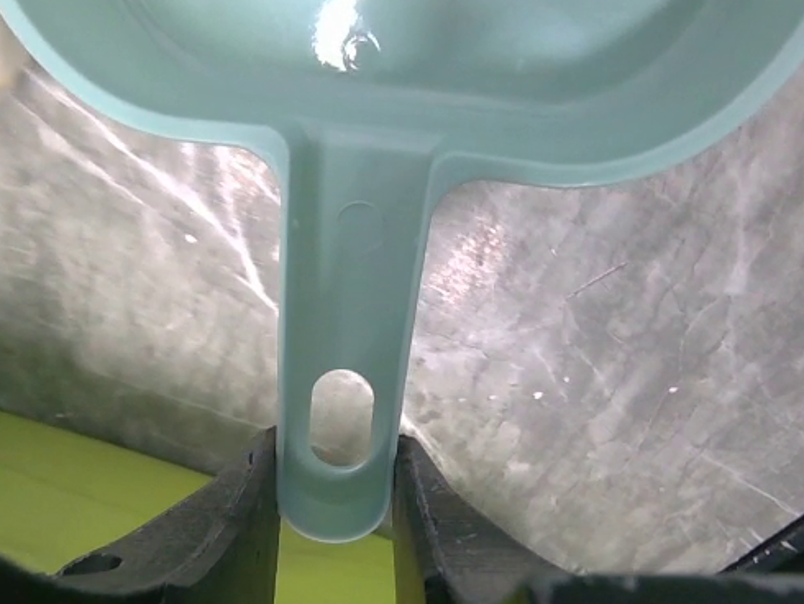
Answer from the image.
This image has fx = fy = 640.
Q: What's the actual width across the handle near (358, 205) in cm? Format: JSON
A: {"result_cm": 2.4}
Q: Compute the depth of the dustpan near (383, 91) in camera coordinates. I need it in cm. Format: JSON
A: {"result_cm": 12.2}
